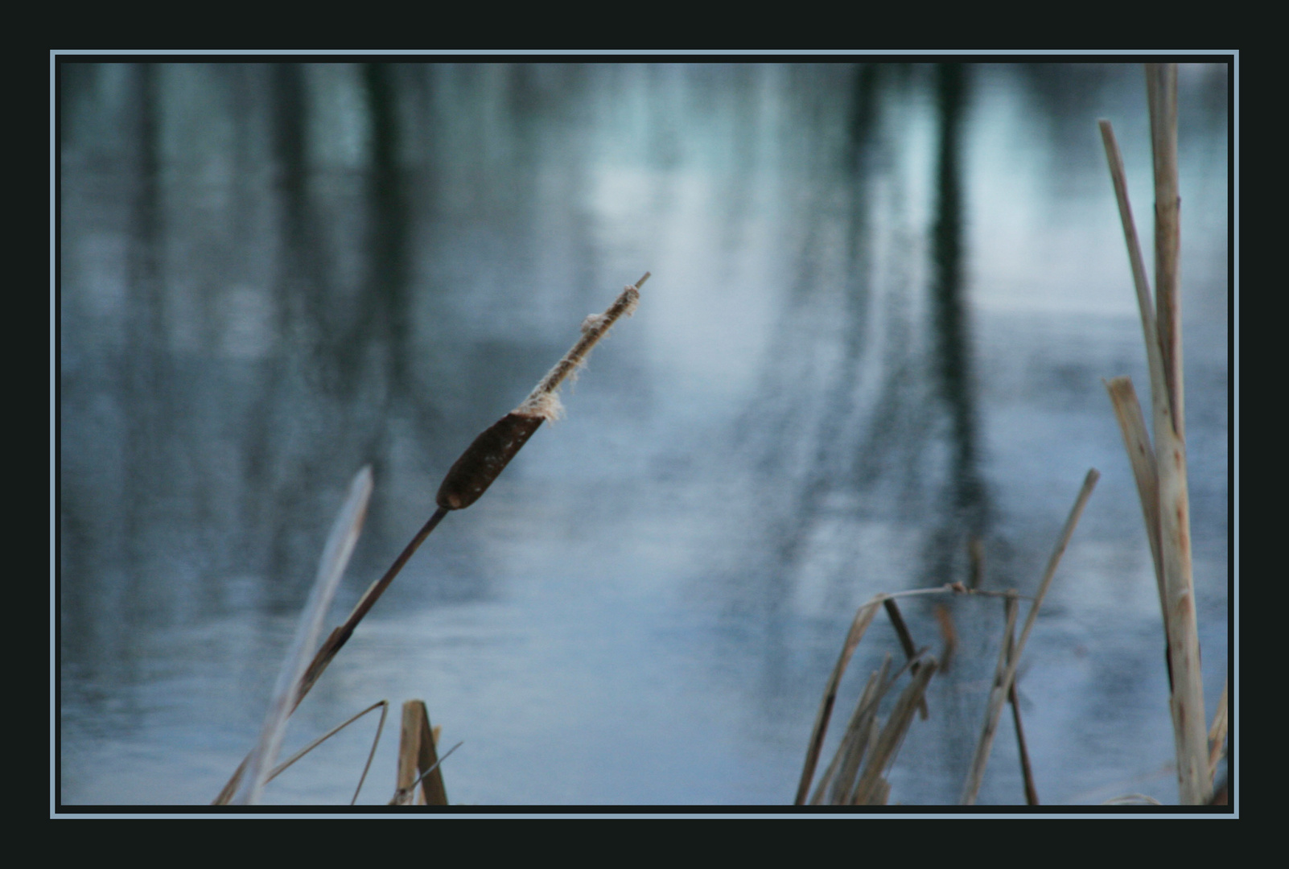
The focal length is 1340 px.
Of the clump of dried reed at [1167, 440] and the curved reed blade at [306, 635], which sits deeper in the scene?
The clump of dried reed, it's more distant.
